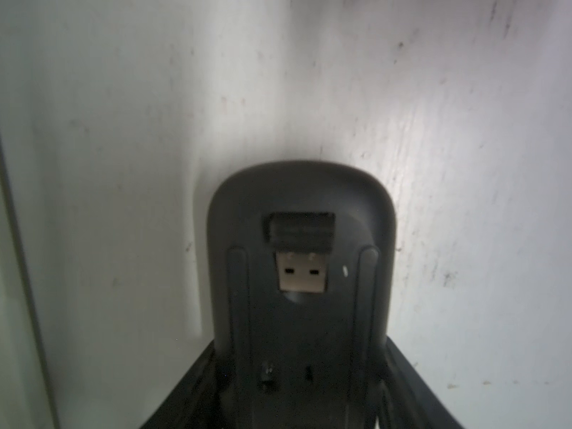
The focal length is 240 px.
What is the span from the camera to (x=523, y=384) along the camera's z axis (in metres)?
0.102

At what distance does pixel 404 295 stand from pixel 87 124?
120 mm

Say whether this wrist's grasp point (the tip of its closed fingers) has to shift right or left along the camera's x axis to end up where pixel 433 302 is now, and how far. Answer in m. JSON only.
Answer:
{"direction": "right", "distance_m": 0.051}

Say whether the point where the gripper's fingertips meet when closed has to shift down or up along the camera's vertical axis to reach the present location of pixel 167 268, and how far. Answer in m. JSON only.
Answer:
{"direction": "up", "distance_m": 0.031}

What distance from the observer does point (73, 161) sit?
3.13 inches

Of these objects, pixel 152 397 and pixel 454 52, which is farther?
pixel 152 397

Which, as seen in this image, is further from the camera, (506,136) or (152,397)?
(152,397)

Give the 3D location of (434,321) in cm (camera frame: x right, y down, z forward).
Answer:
(6.1, 4.0, 9.4)

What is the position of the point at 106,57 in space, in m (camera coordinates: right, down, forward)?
(-0.051, -0.042, 0.072)

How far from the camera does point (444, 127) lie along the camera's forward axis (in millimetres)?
75

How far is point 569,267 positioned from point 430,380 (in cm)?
7.0

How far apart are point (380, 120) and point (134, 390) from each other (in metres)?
0.135

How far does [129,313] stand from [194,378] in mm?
43

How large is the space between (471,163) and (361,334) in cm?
6.4

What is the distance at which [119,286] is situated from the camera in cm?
9.1

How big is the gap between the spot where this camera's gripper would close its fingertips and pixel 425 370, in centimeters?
5.5

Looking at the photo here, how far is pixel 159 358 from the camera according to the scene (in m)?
0.099

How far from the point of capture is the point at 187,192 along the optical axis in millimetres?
82

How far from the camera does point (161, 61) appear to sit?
7.2 centimetres

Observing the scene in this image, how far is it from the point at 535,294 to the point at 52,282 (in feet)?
0.595

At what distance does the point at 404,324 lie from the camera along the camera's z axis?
0.094 meters

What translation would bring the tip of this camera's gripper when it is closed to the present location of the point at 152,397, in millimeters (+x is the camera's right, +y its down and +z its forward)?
(-62, 21, 9)

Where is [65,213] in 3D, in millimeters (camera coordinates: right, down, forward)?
(-71, 0, 84)

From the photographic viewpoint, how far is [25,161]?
0.259 feet

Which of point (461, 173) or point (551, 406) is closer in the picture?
point (461, 173)
